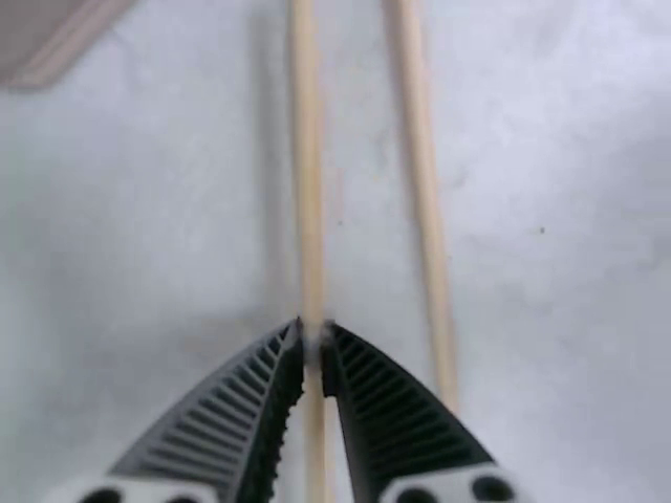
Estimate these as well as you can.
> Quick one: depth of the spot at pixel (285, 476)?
0.153 meters
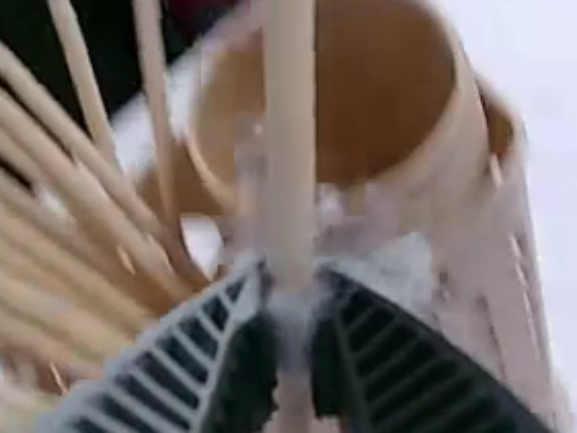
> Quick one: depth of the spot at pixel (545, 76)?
0.444 meters
